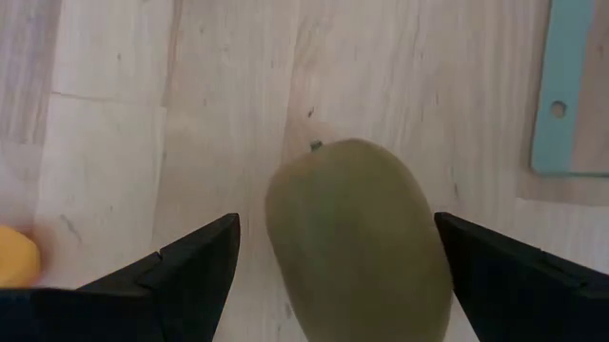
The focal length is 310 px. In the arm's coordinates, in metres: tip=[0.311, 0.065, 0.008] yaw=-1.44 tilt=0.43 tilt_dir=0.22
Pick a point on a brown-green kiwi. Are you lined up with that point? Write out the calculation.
Brown-green kiwi: pixel (357, 238)
Going straight down, the gripper lands at: (335, 224)
Error right in the image ≈ 0.005 m
Error up in the image ≈ -0.002 m
Image right, in the arm's axes = (cos(yaw), sin(yaw)) = (cos(-1.44), sin(-1.44)) = (0.130, -0.991)
Image up, in the arm's axes = (-sin(yaw), cos(yaw)) = (0.991, 0.130)
Move = error right * image right + error up * image up = 0.005 * (0.130, -0.991) + (-0.002) * (0.991, 0.130) = (-0.001, -0.005) m
Target = tip + move = (0.311, 0.065) + (-0.001, -0.005) = (0.310, 0.060) m
Distance to move = sqrt((-0.001)^2 + (-0.005)^2) = 0.005 m
Lined up (within 0.02 m)? 0.005 < 0.02, so yes
